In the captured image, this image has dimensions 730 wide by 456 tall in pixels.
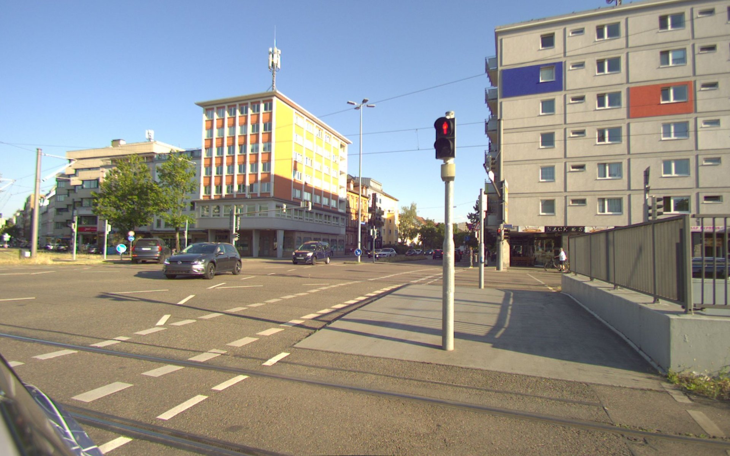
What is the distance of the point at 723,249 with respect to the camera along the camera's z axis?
424 centimetres

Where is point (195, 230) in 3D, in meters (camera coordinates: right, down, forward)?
(-24.43, 0.51, 56.73)

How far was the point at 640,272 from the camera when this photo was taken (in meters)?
6.24

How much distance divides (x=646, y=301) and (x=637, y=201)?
29.7m

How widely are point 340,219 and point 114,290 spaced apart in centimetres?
6165

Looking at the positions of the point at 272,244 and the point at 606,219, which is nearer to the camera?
the point at 606,219

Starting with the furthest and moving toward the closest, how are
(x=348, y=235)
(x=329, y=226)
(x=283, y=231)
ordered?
(x=348, y=235) > (x=329, y=226) > (x=283, y=231)

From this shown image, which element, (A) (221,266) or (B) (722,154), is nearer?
(A) (221,266)

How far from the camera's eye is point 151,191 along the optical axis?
2230 inches

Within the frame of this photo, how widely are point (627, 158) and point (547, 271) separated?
1085 cm

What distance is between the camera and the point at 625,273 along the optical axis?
22.9ft

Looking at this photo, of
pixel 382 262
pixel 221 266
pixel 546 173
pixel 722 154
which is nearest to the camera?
pixel 221 266

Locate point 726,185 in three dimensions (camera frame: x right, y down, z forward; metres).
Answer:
(26.76, -2.95, 27.62)

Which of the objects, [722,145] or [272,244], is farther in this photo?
[272,244]

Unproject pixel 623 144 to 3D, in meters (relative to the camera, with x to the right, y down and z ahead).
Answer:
(20.95, -6.36, 30.12)

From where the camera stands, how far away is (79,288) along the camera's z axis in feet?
40.5

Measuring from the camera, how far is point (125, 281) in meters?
14.2

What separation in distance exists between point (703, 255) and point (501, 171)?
2657cm

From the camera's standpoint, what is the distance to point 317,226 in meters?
64.2

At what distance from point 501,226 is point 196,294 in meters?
24.1

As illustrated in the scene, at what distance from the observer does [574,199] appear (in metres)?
31.2

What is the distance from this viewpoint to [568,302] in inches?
369

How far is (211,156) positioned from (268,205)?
13100 millimetres
